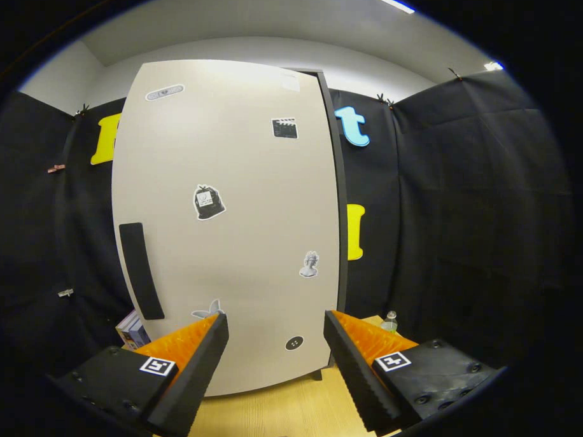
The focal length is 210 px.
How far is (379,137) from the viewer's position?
949 mm

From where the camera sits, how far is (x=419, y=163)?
0.867 meters

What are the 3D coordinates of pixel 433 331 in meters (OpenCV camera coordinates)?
(0.713, 0.608, 0.684)

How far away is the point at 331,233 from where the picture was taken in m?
0.327

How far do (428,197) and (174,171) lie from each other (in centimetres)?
101.0

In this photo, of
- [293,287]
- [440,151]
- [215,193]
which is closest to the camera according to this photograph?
[215,193]

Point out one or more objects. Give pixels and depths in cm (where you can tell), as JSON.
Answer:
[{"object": "long dark handle", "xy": [140, 271]}, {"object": "light wooden table", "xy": [275, 417]}, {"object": "small box", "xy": [133, 331], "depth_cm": 33.3}, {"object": "small bottle", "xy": [389, 321], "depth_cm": 50.3}]

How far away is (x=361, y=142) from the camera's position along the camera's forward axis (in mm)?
904

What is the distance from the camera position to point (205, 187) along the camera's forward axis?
9.45 inches

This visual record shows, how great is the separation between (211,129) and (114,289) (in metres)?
0.871

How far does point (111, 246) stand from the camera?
0.605 meters

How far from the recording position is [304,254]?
1.009ft

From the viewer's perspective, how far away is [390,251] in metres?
0.981

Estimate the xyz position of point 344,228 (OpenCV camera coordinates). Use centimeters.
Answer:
(8.8, 1.9, 33.6)

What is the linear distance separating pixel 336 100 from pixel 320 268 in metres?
0.980

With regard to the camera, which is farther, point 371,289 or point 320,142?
point 371,289

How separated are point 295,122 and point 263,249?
227 mm
